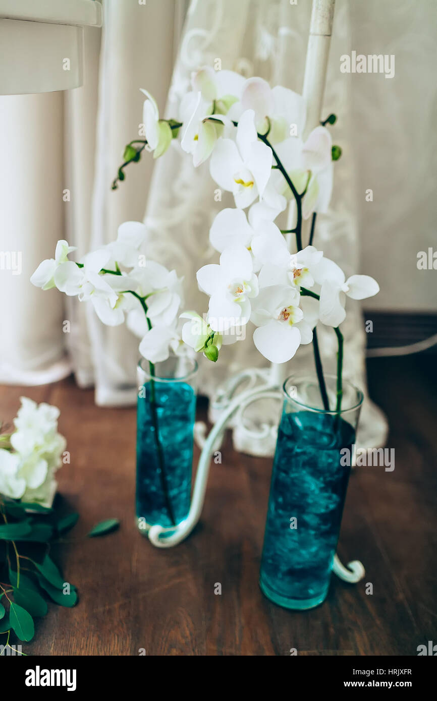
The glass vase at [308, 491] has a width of 8.9 centimeters.
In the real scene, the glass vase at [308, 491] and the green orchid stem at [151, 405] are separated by 22.5 centimeters, point to point.
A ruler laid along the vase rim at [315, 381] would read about 9.9 centimeters.
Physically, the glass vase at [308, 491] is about 28.1 centimeters in length.
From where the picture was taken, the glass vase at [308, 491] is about 105.8 centimeters away.
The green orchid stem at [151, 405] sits 112.7 centimeters from the camera.
